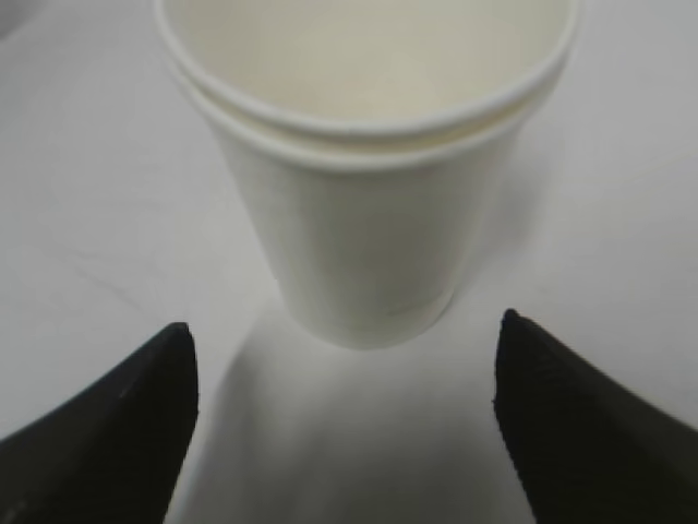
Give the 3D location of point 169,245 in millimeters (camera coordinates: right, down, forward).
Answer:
(-58, 1, 171)

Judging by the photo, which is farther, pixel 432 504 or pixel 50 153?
pixel 50 153

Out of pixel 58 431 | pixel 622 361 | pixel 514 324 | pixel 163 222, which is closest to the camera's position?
pixel 58 431

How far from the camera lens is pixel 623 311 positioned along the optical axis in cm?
14.9

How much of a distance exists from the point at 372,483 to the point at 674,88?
0.588ft

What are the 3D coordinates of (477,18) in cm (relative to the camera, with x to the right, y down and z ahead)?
(2.7, -4.7, 11.4)

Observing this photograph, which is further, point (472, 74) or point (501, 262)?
point (501, 262)

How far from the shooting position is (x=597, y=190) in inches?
6.89

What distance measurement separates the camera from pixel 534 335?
0.103 metres

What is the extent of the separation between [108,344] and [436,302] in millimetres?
92

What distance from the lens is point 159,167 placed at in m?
0.191

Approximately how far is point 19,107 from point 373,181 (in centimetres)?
19.5

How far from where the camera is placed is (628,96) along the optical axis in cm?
20.1

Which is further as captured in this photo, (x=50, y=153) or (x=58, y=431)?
(x=50, y=153)

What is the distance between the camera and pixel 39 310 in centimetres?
15.9

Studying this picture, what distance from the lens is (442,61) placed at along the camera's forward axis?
0.414 ft

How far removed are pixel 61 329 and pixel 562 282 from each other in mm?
145

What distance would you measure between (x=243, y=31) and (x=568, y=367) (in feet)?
0.299

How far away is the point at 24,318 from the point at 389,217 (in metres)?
0.125

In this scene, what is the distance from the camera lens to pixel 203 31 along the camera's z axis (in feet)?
0.330

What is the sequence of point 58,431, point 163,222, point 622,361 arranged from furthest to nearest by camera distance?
point 163,222, point 622,361, point 58,431

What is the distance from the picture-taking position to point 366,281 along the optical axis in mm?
112

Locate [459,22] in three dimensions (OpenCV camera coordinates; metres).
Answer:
(0.024, -0.048, 0.118)
